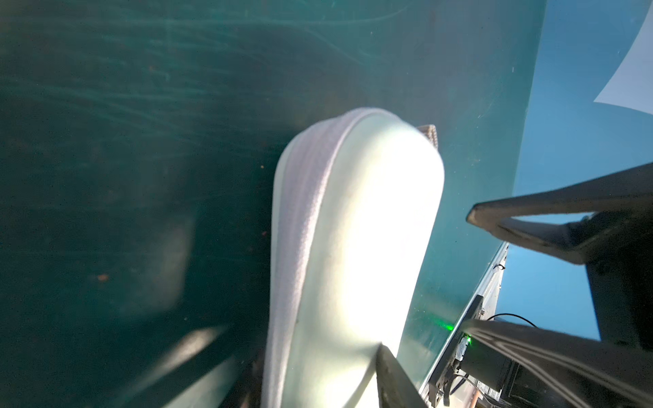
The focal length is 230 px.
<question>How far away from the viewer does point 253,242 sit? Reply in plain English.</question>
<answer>Roughly 8.8 centimetres.</answer>
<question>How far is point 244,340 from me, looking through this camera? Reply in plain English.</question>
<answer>Approximately 9.6 centimetres.</answer>
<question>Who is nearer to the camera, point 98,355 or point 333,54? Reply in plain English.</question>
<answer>The nearer one is point 98,355.</answer>
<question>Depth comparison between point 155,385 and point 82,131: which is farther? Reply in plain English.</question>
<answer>Point 155,385 is the farther one.</answer>
